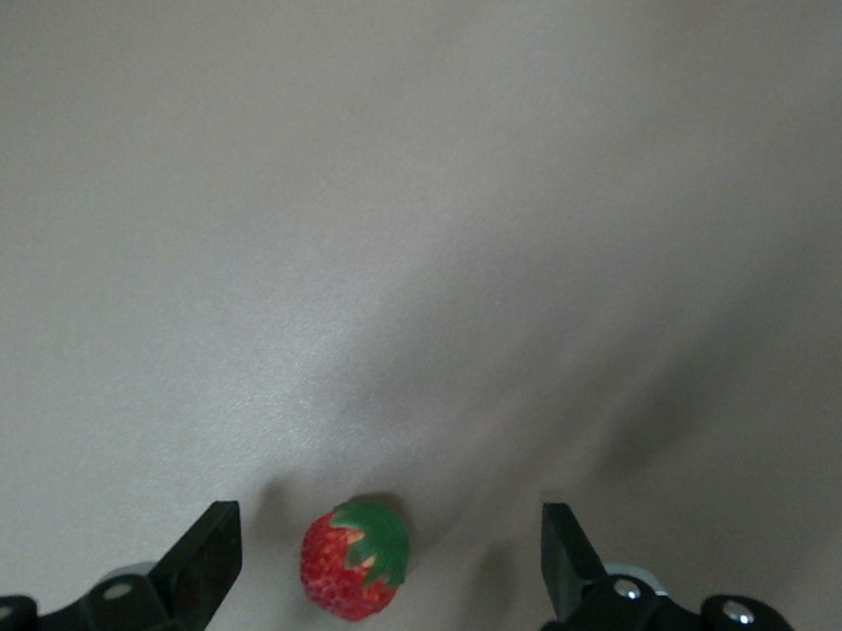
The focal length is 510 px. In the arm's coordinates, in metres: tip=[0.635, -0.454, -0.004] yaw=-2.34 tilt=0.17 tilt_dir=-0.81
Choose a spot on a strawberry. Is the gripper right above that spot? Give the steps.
Strawberry: at (355, 551)
Spot straight below the gripper: (393, 513)
Gap right in the image ~ -0.010 m
Gap up in the image ~ -0.007 m
Image right, in the arm's axes = (cos(yaw), sin(yaw)) = (cos(-2.34), sin(-2.34)) = (-0.696, -0.718)
Image up, in the arm's axes = (-sin(yaw), cos(yaw)) = (0.718, -0.696)
Move = gap right * image right + gap up * image up = -0.010 * (-0.696, -0.718) + (-0.007) * (0.718, -0.696) = (0.002, 0.012) m
Target = tip + move = (0.635, -0.454) + (0.002, 0.012) = (0.637, -0.442) m
Length of the move = sqrt(0.002**2 + 0.012**2) = 0.012 m
Lined up (within 0.02 m)? 0.012 < 0.02, so yes
